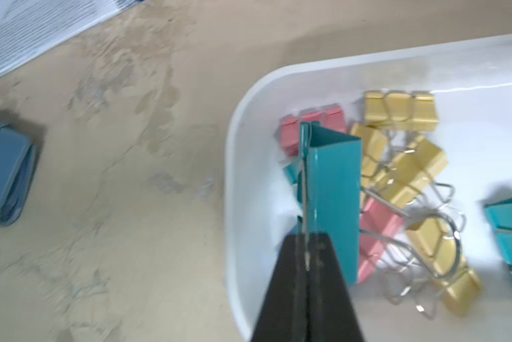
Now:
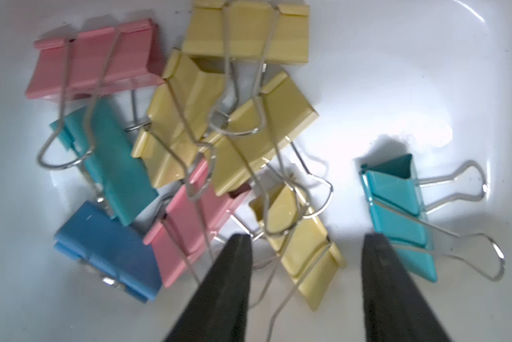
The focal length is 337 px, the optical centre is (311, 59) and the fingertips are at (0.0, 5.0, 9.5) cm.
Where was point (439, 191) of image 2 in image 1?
out of view
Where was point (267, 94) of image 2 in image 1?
[412, 148]
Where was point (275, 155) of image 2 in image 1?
[421, 192]
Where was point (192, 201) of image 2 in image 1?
[370, 217]
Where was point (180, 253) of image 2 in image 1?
[362, 255]
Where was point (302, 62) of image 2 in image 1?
[434, 125]
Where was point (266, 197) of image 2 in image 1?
[417, 224]
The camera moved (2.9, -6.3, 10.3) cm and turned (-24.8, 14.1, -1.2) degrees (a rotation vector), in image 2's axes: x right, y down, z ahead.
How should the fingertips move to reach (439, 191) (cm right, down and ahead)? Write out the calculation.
Same point in image 1: out of view, so can't triangulate
Depth ≈ 16.5 cm
Right of the camera ≈ 6.3 cm
Down from the camera ≈ 6.1 cm
Offset = (right, down, depth) - fingertips = (6.3, 6.1, 16.5) - (0.0, 5.0, 9.5) = (6.3, 1.1, 7.0) cm
Between the fingers? no
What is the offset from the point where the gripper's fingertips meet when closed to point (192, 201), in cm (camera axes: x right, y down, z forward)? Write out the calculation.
Same point in image 1: (370, 217)
Lens distortion: small
Corrected for the turn = (370, 217) rotated by (24.8, -14.1, 1.2) degrees = (282, 60)
Parallax in y = 60 - 201 = -141 px
Pixels from centre = 60 - 59 = 1 px
Depth = (focal length × move down - pixels from centre × move ahead) / parallax = (337 × (-6.3) - 1 × 10.3) / (-141) = (-2123.1 - 10.3) / (-141) = -2133.4 / (-141) = 15.1 cm
Right of the camera ≈ -5.3 cm
Down from the camera ≈ 6.0 cm
Offset = (right, down, depth) - fingertips = (-5.3, 6.0, 15.1) - (0.0, 5.0, 9.5) = (-5.3, 1.0, 5.6) cm
Between the fingers? no
